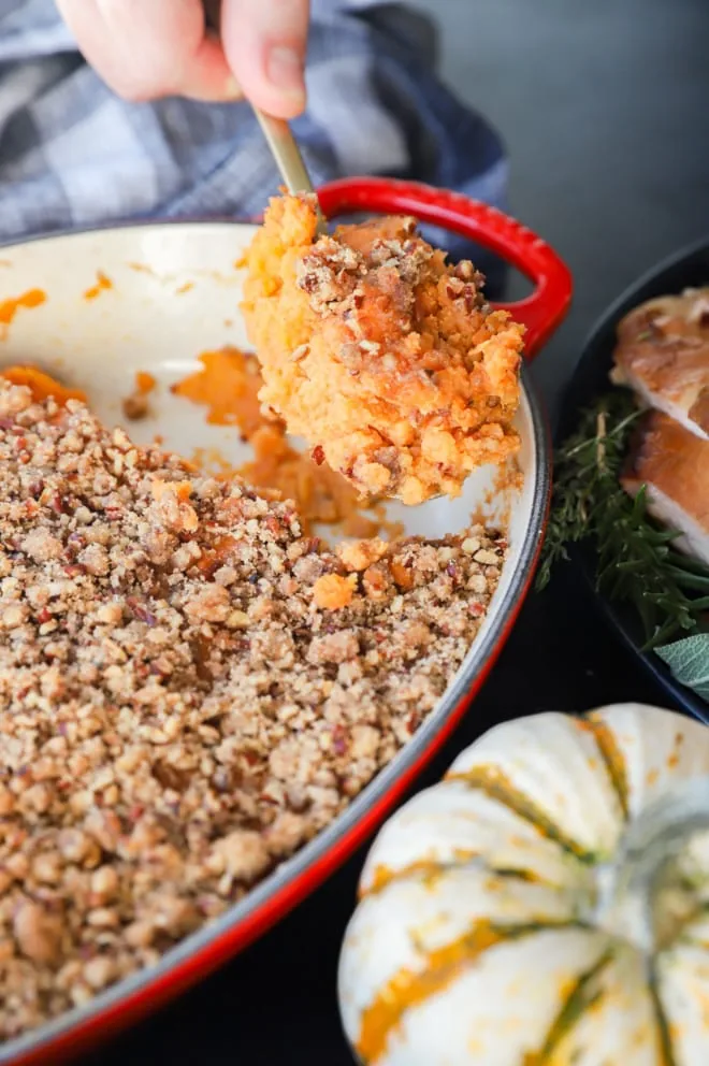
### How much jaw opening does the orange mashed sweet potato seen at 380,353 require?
6.3 cm.

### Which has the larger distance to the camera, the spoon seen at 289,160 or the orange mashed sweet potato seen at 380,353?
The spoon.

